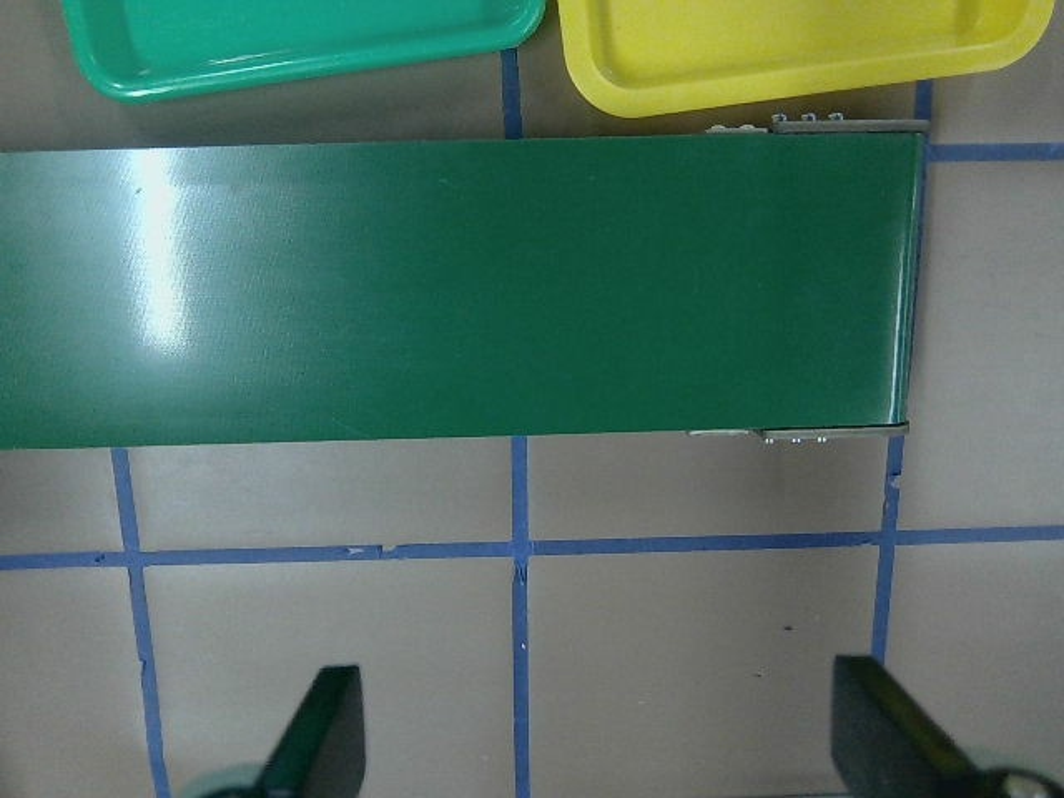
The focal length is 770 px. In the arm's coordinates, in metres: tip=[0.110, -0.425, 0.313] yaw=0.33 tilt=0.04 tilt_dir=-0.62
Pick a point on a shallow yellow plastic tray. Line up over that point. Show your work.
Shallow yellow plastic tray: pixel (640, 57)
Where the gripper would land: (548, 442)
Error right in the image ≈ 0.058 m
Error up in the image ≈ 0.207 m
Image right, in the arm's axes = (cos(yaw), sin(yaw)) = (cos(0.33), sin(0.33)) = (0.946, 0.324)
Image up, in the arm's axes = (-sin(yaw), cos(yaw)) = (-0.324, 0.946)
Move = error right * image right + error up * image up = 0.058 * (0.946, 0.324) + 0.207 * (-0.324, 0.946) = (-0.012, 0.215) m
Goal = tip + move = (0.110, -0.425) + (-0.012, 0.215) = (0.098, -0.210) m
Distance to move = sqrt((-0.012)^2 + 0.215^2) = 0.215 m
Lined up already (within 0.02 m)? 0.215 >= 0.02, so no
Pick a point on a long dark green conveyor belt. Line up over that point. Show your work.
Long dark green conveyor belt: pixel (323, 291)
Where the gripper would land: (548, 442)
Error right in the image ≈ -0.112 m
Error up in the image ≈ 0.082 m
Image right, in the arm's axes = (cos(yaw), sin(yaw)) = (cos(0.33), sin(0.33)) = (0.946, 0.324)
Image up, in the arm's axes = (-sin(yaw), cos(yaw)) = (-0.324, 0.946)
Move = error right * image right + error up * image up = -0.112 * (0.946, 0.324) + 0.082 * (-0.324, 0.946) = (-0.133, 0.041) m
Goal = tip + move = (0.110, -0.425) + (-0.133, 0.041) = (-0.023, -0.384) m
Distance to move = sqrt((-0.133)^2 + 0.041^2) = 0.139 m
Lined up already (within 0.02 m)? 0.139 >= 0.02, so no
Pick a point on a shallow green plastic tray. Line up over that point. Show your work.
Shallow green plastic tray: pixel (145, 50)
Where the gripper would land: (548, 442)
Error right in the image ≈ -0.217 m
Error up in the image ≈ 0.216 m
Image right, in the arm's axes = (cos(yaw), sin(yaw)) = (cos(0.33), sin(0.33)) = (0.946, 0.324)
Image up, in the arm's axes = (-sin(yaw), cos(yaw)) = (-0.324, 0.946)
Move = error right * image right + error up * image up = -0.217 * (0.946, 0.324) + 0.216 * (-0.324, 0.946) = (-0.275, 0.134) m
Goal = tip + move = (0.110, -0.425) + (-0.275, 0.134) = (-0.165, -0.291) m
Distance to move = sqrt((-0.275)^2 + 0.134^2) = 0.306 m
Lined up already (within 0.02 m)? 0.306 >= 0.02, so no
